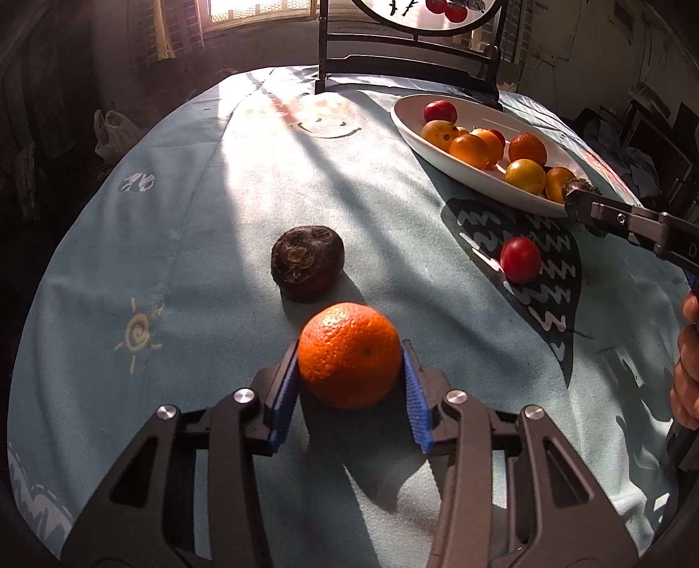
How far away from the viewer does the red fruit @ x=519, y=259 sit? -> 0.147 metres.
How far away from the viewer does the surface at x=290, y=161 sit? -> 0.223 metres.
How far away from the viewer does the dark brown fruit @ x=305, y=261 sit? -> 0.138 metres.
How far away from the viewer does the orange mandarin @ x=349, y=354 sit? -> 0.094 metres.
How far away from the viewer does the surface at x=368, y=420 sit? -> 0.109 metres.
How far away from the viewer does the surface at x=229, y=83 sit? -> 0.430 metres.
